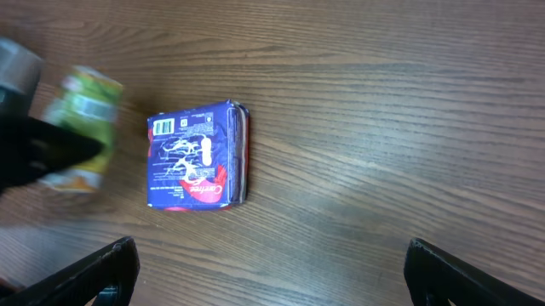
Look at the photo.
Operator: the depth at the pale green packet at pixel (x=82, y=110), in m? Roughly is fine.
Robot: It's about 0.29 meters away.
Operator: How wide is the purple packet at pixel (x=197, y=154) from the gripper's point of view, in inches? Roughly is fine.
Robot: Something like 5 inches.
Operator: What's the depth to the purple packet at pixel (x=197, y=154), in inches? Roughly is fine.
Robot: It's roughly 13 inches from the lens.
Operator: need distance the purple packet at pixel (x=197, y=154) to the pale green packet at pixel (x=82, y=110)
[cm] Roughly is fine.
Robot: Around 13 centimeters.
